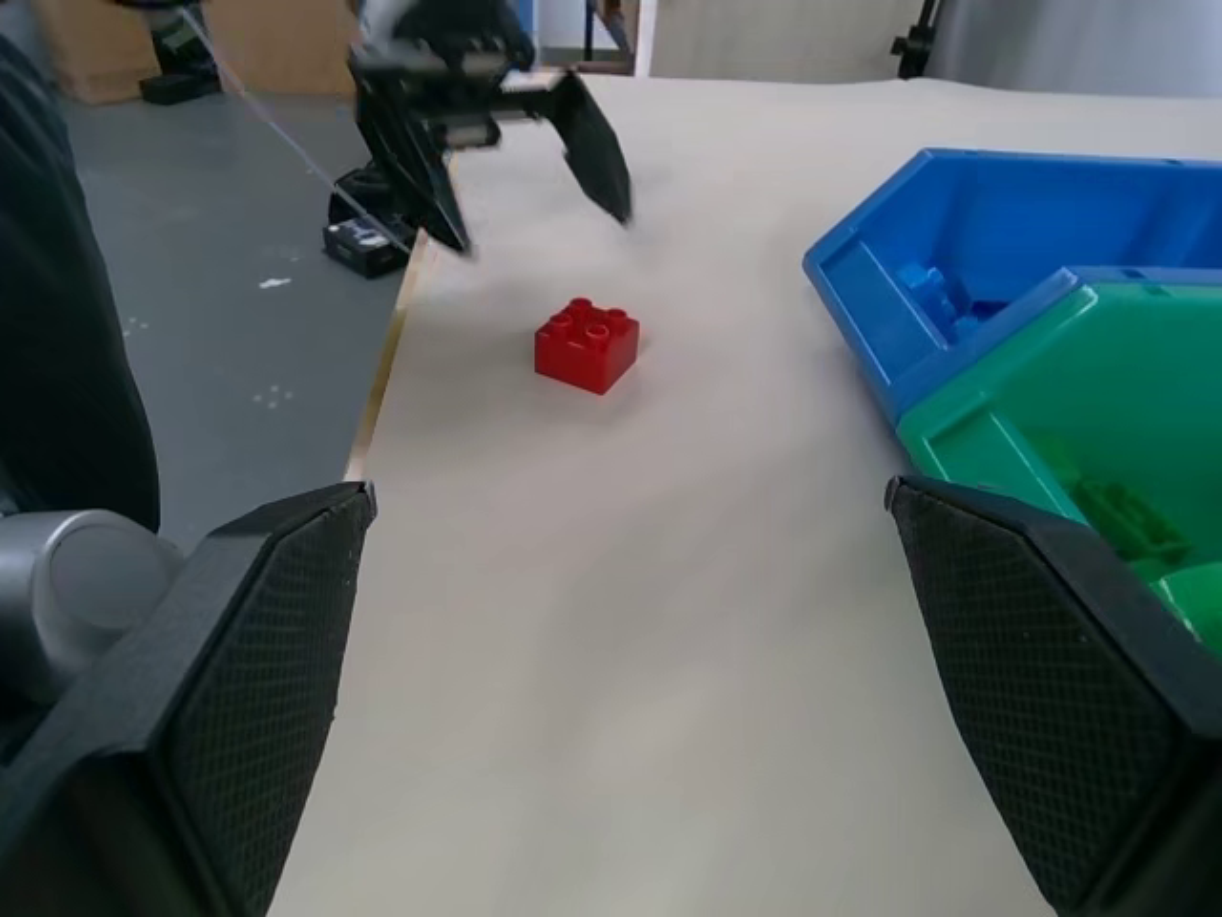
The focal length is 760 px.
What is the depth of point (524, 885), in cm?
15.5
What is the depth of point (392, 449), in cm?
26.4
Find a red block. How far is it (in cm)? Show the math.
Pixel: (587, 344)
Endpoints: (540, 328), (634, 360)
Size in the image = √((634 − 540)² + (360 − 328)²) = 99 px
True size ≈ 4.1 cm
Depth = focal length × true size / size in the image = 760 × 4.1 / 99 = 31.5 cm
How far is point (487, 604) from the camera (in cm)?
21.3
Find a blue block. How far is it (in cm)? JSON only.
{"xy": [951, 256], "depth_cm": 32.5}
